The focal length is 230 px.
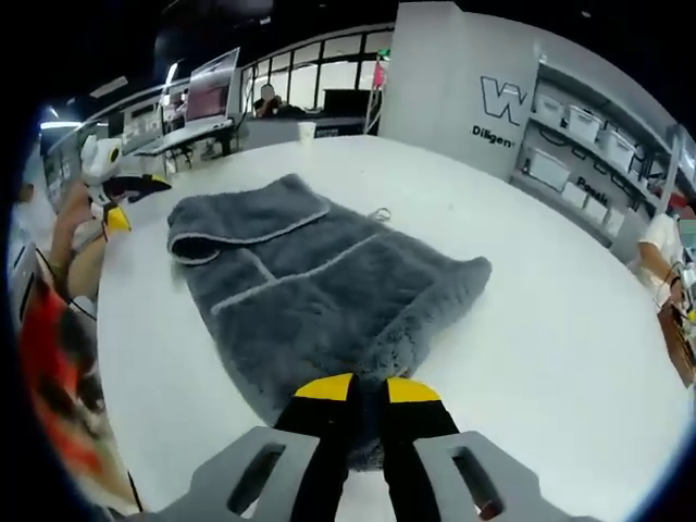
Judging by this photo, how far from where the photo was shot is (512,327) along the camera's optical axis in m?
0.212

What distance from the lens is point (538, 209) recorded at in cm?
59.8

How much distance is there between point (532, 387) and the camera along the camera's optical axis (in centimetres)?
15.5

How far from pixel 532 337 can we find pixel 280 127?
264.1cm

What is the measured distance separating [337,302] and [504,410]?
0.585 ft

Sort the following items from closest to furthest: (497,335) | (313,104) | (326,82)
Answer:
(497,335) → (326,82) → (313,104)

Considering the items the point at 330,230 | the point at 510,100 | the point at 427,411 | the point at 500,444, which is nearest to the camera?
the point at 427,411

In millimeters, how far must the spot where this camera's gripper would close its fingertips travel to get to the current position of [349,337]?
46

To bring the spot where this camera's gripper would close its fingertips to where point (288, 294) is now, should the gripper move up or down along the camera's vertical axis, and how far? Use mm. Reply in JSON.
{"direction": "up", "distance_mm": 35}

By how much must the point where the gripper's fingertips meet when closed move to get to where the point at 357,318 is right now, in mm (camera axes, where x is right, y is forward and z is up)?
(-14, 59, 17)

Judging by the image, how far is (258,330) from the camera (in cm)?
16.8

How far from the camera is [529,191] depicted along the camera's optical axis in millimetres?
1683

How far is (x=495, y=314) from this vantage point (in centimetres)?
22.5

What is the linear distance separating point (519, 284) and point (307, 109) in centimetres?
362.6

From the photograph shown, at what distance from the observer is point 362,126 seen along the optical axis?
2452 millimetres

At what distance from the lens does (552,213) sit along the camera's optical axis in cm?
61.6

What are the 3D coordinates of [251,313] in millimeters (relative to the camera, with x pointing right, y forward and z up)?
(-92, 178, -36)

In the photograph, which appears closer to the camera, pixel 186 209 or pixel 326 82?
pixel 186 209

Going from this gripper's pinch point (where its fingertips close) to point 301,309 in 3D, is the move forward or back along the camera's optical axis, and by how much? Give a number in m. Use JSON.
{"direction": "forward", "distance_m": 0.058}

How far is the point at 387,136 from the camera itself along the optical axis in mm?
2459

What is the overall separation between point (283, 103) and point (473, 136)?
239.3 cm

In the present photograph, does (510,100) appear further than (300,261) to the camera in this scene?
Yes

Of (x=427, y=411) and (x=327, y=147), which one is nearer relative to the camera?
(x=427, y=411)

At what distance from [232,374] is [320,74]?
4887mm

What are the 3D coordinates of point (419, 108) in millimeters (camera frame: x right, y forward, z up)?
(680, 2108, 1876)

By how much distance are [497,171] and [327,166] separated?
2320 millimetres

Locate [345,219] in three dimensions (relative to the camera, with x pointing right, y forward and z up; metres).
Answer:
(-0.021, 0.326, 0.075)
